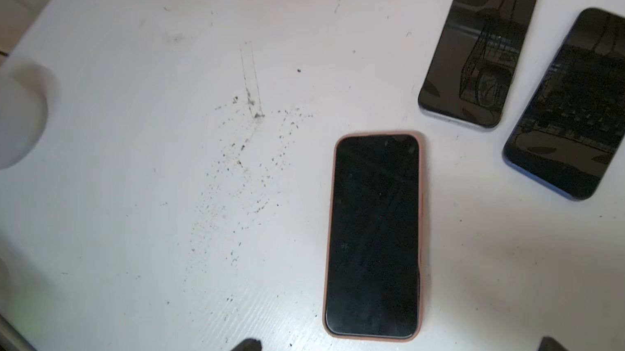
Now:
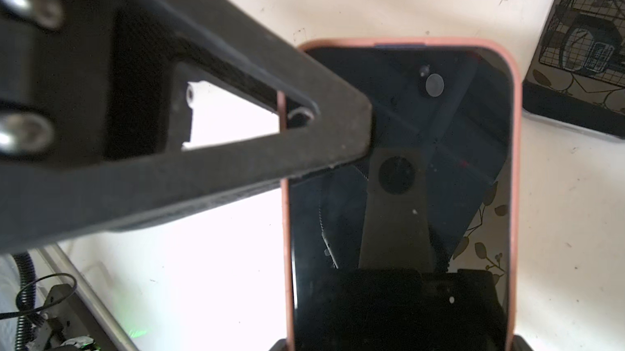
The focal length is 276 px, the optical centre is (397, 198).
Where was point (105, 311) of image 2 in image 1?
out of view
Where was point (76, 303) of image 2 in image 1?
out of view
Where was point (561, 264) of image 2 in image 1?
[451, 219]
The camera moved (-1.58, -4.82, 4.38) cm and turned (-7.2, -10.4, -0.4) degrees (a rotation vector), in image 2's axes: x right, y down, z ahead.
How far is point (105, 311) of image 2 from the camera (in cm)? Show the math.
In image 1: out of view, so can't triangulate
Depth by eye ≈ 28.4 cm
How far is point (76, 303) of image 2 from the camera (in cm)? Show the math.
In image 1: out of view, so can't triangulate
Depth by eye ≈ 28.7 cm
